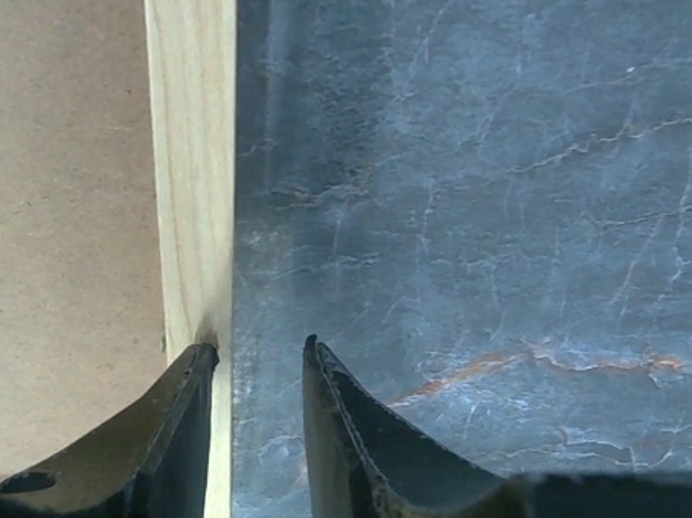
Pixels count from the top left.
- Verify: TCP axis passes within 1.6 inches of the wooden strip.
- Yes
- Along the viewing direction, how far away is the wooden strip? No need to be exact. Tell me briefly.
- The depth at the wooden strip is 6 inches.
